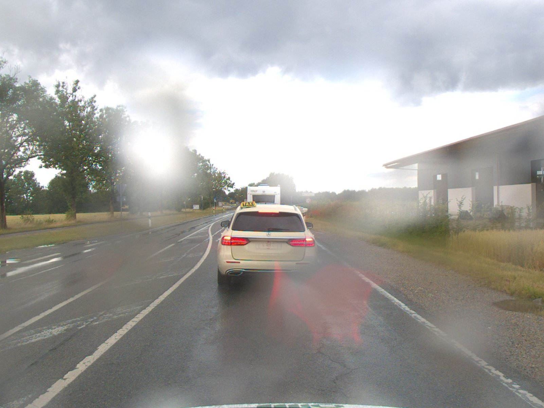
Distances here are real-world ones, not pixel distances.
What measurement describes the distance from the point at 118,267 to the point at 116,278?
203 centimetres

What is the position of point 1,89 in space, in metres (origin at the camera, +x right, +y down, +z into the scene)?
(-17.74, -7.13, 36.01)

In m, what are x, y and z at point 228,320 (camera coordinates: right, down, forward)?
(-0.72, 1.84, 9.06)

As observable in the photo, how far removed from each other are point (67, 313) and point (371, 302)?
452 cm

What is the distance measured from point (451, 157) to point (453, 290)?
62059 mm

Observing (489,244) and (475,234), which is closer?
(489,244)

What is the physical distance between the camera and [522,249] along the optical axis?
630 inches

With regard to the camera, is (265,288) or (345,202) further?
(345,202)

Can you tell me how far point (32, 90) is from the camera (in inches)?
1447

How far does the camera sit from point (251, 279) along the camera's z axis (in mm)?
9160

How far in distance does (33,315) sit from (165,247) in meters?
11.0

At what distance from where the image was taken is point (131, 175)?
6226cm

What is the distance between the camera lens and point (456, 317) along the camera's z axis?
25.6ft

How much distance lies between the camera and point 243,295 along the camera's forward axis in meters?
9.10

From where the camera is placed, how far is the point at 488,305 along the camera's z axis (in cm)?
947

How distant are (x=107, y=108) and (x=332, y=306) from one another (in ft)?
157

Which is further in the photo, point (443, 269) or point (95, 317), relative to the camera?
point (443, 269)

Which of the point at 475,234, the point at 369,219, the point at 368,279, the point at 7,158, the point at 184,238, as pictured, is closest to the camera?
the point at 368,279

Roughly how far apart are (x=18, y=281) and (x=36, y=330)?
16.7ft

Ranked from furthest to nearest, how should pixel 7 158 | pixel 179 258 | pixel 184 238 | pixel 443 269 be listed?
1. pixel 7 158
2. pixel 184 238
3. pixel 179 258
4. pixel 443 269

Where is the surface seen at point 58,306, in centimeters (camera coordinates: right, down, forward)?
(-324, 148, 834)

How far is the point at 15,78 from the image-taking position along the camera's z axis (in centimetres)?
3863

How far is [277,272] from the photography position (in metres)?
9.04
